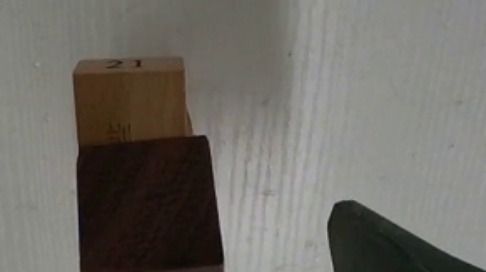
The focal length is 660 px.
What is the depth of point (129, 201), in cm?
14.4
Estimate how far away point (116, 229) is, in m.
0.143
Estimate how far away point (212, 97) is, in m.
0.220
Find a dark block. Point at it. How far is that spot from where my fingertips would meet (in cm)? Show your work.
Where the fingertips would meet: at (138, 220), depth ≈ 14.9 cm
Dark block: at (146, 192), depth ≈ 14.5 cm
Forward = object depth - fingertip depth = 14.5 - 14.9 = -0.4 cm
Right of the fingertips ≈ 0.2 cm
Down from the fingertips ≈ -0.7 cm
Total distance = sqrt(forward^2 + right^2 + down^2) = sqrt((-0.4)^2 + 0.2^2 + (-0.7)^2) = 0.8 cm
